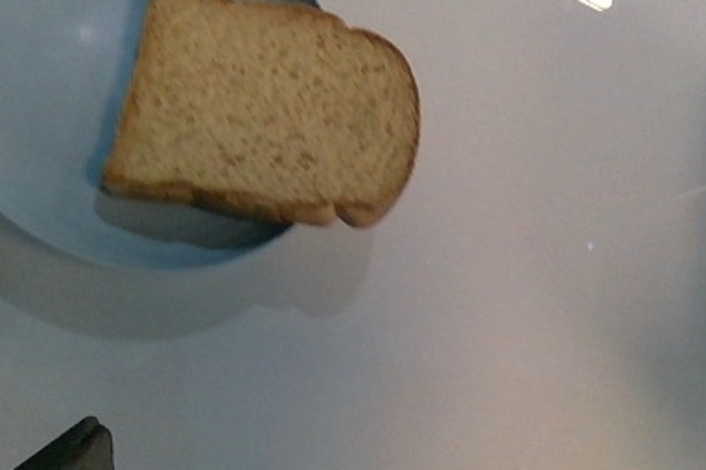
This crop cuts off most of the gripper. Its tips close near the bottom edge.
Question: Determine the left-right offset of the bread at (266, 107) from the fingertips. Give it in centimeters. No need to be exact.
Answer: Maybe 4 cm to the left.

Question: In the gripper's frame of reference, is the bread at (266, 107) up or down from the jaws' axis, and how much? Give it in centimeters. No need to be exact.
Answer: Move 3 cm down.

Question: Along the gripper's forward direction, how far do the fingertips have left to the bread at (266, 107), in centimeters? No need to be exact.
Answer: The bread at (266, 107): 27 cm.

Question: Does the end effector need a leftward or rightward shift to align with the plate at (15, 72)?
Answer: Looks like left.

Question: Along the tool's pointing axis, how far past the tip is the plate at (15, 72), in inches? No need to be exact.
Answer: The plate at (15, 72): 10 in.

